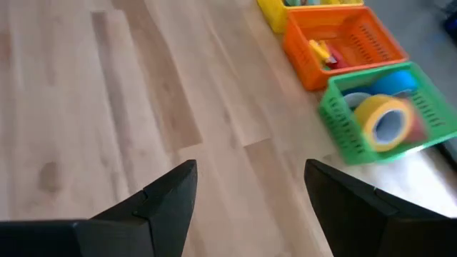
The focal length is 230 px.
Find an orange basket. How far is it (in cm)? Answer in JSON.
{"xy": [350, 28], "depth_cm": 38.5}
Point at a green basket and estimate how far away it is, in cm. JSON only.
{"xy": [435, 110], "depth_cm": 30.2}
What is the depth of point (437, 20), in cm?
222.4
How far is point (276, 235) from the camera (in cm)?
24.1
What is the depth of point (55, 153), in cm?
23.0
